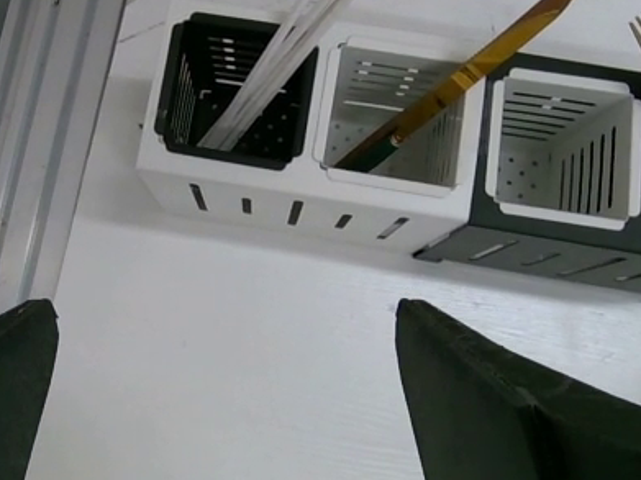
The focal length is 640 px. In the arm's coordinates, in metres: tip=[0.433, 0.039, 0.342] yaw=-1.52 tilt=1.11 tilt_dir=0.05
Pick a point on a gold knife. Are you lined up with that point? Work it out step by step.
Gold knife: pixel (377, 148)
Where the gripper would land if lowered straight down: (240, 364)
Gap right in the image: about 0.088 m
Gap up in the image: about 0.131 m
Image right, in the arm's axes = (cos(yaw), sin(yaw)) = (cos(-1.52), sin(-1.52)) = (0.051, -0.999)
Image up, in the arm's axes = (-sin(yaw), cos(yaw)) = (0.999, 0.051)
Move = gap right * image right + gap up * image up = 0.088 * (0.051, -0.999) + 0.131 * (0.999, 0.051) = (0.135, -0.081) m
Target = tip + move = (0.433, 0.039) + (0.135, -0.081) = (0.568, -0.042) m
Length of the move = sqrt(0.135^2 + (-0.081)^2) = 0.157 m
Lined up (within 0.02 m)? 0.157 >= 0.02, so no
